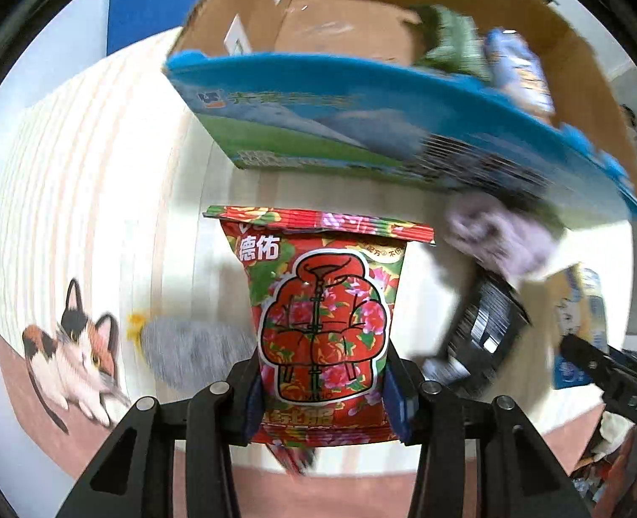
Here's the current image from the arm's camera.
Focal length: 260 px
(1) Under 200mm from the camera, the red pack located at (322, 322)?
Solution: yes
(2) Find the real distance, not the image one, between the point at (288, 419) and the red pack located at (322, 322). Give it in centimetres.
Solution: The distance is about 4.1cm.
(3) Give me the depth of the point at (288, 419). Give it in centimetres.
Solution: I'd say 8.4cm.
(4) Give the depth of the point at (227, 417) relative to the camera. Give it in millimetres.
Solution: 63mm from the camera.
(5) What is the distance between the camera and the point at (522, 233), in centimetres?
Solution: It's roughly 14.0cm from the lens.
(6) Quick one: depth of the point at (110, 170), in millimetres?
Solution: Estimated at 187mm.
